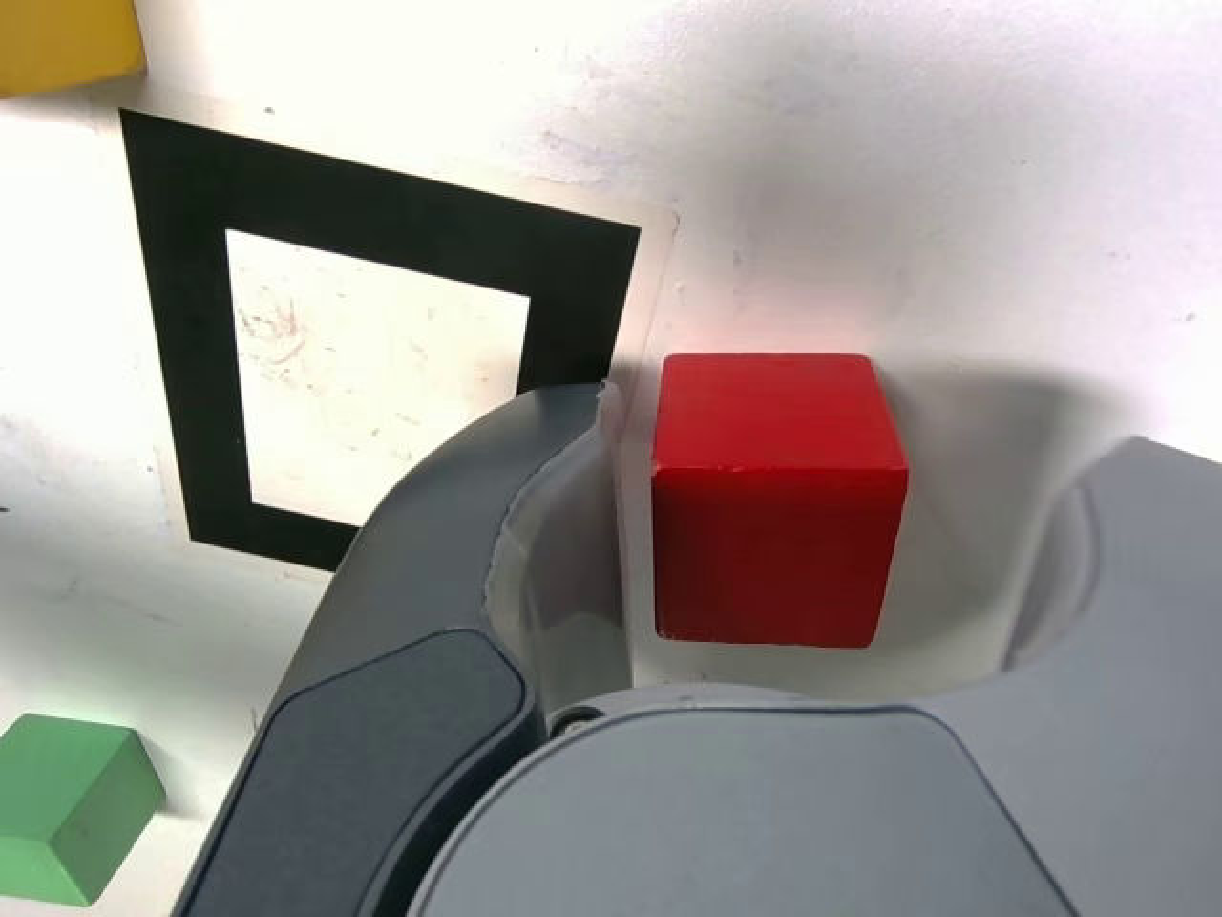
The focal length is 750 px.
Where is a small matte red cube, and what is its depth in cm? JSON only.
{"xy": [778, 453], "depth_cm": 11.3}
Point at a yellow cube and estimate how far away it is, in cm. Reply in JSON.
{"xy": [58, 42], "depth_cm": 11.0}
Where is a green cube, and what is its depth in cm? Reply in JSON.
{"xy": [83, 791], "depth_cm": 22.9}
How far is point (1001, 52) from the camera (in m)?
0.114
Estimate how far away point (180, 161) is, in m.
0.138
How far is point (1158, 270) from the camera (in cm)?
12.9
